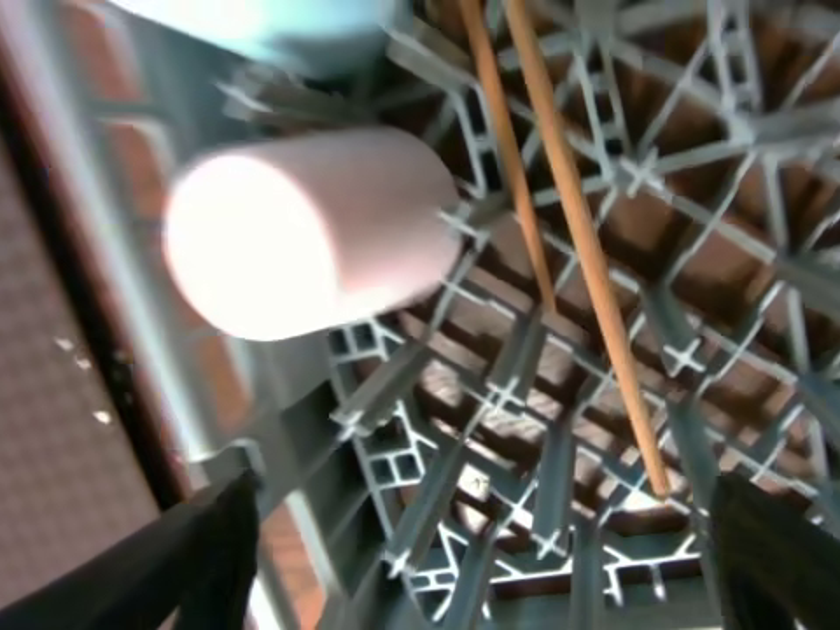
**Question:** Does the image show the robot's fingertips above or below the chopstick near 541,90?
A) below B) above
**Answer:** A

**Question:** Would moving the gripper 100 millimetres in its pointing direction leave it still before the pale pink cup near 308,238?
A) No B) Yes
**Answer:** A

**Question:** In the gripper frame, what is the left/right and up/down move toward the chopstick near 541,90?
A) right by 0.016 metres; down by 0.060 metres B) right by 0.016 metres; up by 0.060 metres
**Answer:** B

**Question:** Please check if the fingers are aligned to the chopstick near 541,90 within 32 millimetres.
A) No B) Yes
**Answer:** A

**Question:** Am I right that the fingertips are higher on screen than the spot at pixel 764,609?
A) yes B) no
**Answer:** A

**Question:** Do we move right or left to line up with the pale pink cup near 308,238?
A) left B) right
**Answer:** A

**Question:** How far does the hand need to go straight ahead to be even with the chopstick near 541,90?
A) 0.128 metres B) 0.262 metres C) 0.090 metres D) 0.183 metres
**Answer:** A

